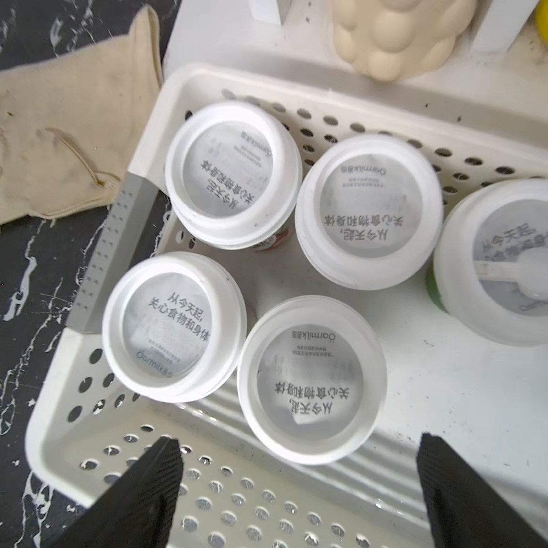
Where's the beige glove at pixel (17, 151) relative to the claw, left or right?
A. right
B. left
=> B
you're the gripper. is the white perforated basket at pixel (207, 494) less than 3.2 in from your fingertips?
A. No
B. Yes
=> A
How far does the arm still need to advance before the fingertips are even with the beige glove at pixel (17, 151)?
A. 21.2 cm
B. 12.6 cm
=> A
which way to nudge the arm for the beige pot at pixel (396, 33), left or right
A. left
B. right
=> B
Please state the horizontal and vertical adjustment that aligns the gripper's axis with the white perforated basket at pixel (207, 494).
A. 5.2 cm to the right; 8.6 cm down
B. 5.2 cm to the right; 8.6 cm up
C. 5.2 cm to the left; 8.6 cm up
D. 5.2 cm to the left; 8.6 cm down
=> D
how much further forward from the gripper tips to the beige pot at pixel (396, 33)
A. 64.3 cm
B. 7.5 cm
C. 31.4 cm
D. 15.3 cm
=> D
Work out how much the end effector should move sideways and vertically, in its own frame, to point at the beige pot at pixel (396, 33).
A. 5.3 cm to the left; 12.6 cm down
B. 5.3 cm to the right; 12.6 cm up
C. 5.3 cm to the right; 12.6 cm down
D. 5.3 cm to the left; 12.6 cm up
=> B
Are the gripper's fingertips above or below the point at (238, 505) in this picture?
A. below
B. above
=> B
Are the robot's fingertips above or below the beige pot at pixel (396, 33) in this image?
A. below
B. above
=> A
